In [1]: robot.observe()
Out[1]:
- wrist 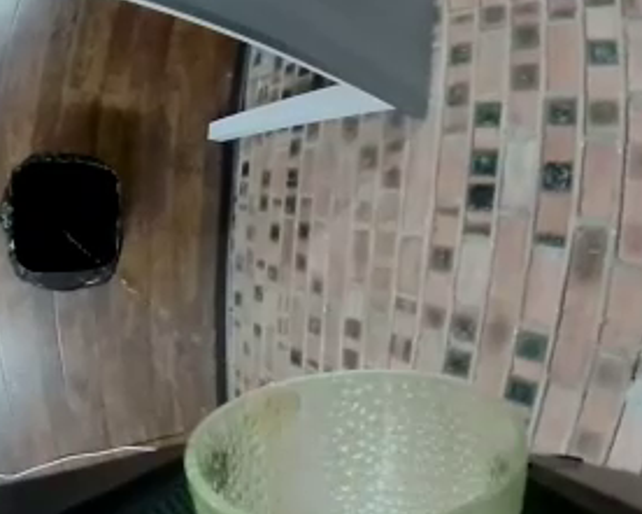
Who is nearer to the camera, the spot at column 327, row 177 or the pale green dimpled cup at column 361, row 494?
the pale green dimpled cup at column 361, row 494
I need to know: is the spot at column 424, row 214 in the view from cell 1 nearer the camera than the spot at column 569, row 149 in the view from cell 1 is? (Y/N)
N
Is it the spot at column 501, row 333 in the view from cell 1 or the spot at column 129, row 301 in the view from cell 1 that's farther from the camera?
the spot at column 129, row 301 in the view from cell 1
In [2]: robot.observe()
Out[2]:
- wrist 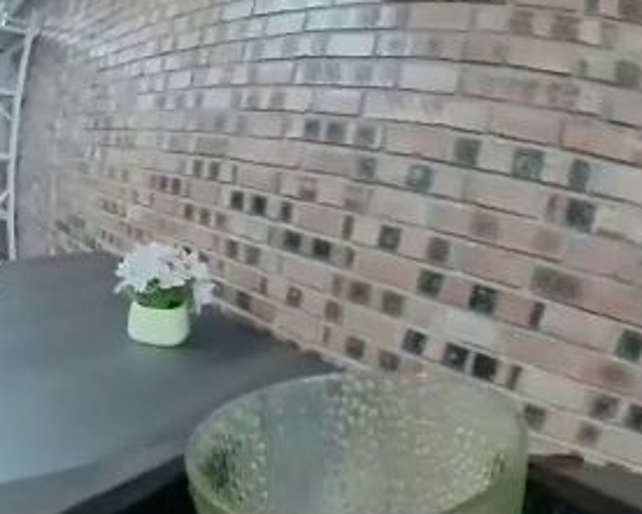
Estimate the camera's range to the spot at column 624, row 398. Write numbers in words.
forty-three centimetres
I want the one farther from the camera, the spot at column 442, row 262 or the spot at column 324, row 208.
the spot at column 324, row 208
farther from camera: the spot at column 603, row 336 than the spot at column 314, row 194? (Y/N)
N
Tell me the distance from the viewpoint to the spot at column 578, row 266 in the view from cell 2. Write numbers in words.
forty-seven centimetres
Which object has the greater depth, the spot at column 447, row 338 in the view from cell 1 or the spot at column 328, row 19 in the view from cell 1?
the spot at column 447, row 338 in the view from cell 1
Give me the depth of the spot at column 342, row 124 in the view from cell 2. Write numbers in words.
sixty-eight centimetres
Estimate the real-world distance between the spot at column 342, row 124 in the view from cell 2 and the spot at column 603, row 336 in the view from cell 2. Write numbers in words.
sixty-one centimetres
